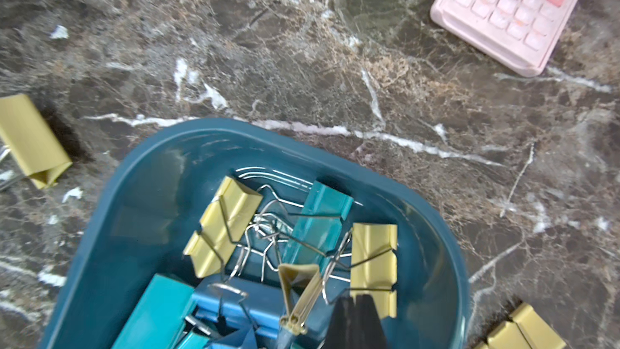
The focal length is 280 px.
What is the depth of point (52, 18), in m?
0.190
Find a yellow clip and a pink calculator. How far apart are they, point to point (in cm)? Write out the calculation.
Yellow clip: at (233, 206), depth ≈ 16.6 cm
Pink calculator: at (504, 3), depth ≈ 18.1 cm
Offset in the image plane ≈ 20.6 cm
Depth offset = 18.1 - 16.6 = 1.5 cm
Straight-line distance = sqrt(offset in the image plane^2 + depth offset^2) = sqrt(20.6^2 + 1.5^2) = 20.7 cm
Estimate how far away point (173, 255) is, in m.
0.170
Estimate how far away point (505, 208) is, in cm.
19.0
